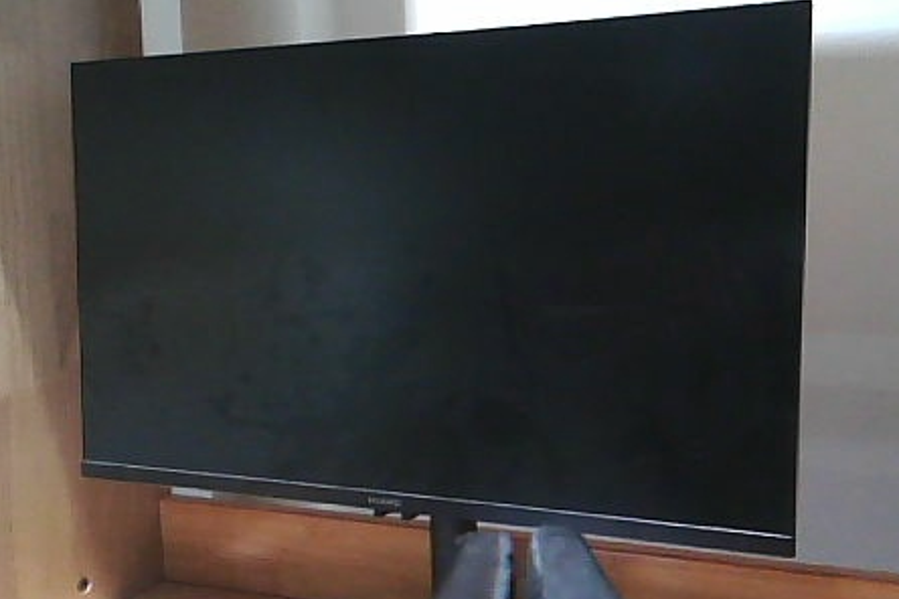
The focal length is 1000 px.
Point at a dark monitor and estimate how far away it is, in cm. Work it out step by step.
Position in the image: (446, 266)
Opposite edges: (441, 35), (441, 527)
Size in pixels = 527 - 35 = 492 px
Actual size ≈ 32.6 cm
Distance from the camera = focal length · actual size / size in pixels = 1000 · 32.6 / 492 = 66.3 cm
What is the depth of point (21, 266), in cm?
80.3
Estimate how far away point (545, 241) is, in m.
0.64
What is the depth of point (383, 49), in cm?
65.9
